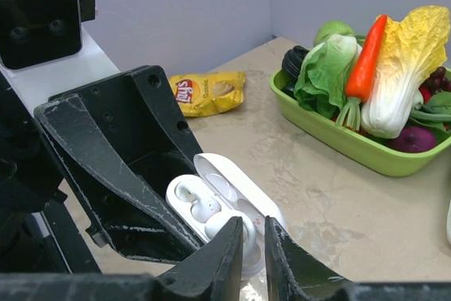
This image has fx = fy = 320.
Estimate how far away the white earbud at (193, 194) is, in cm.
17.1
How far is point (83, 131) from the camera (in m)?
0.160
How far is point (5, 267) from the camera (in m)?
0.438
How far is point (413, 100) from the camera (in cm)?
50.5
